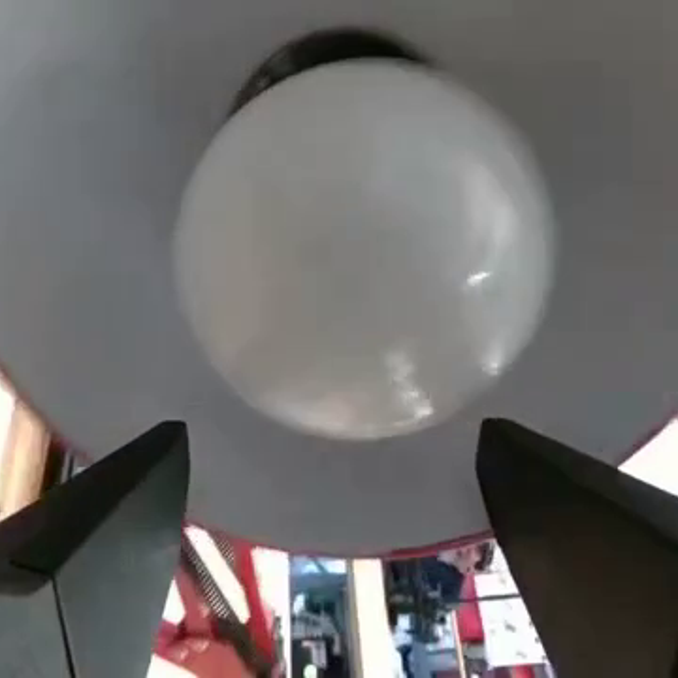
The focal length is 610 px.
Distance of the white lightbulb at pixel x=366, y=247 from the gripper fingertips?
A: 53 millimeters
B: 35 millimeters
C: 80 millimeters
-> B
